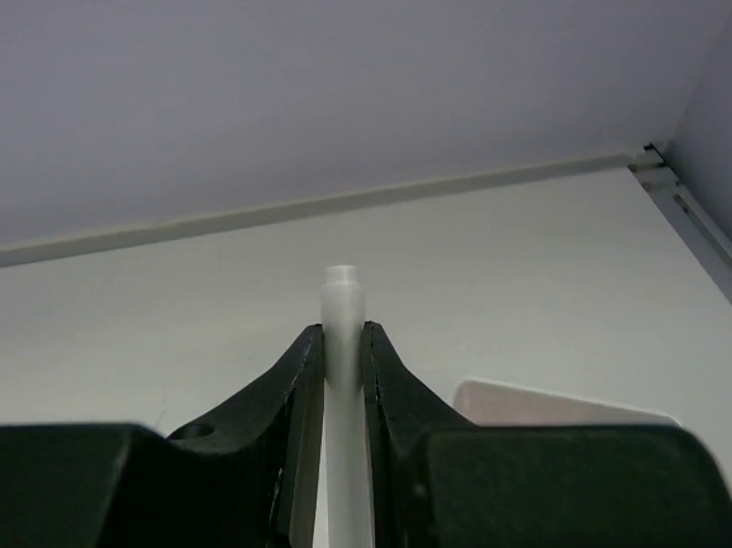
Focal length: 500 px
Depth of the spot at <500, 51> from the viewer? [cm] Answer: around 43.2 cm
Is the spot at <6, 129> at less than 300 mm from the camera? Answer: no
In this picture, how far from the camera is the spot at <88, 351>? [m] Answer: around 0.408 m
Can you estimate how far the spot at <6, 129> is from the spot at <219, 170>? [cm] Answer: around 18.2 cm
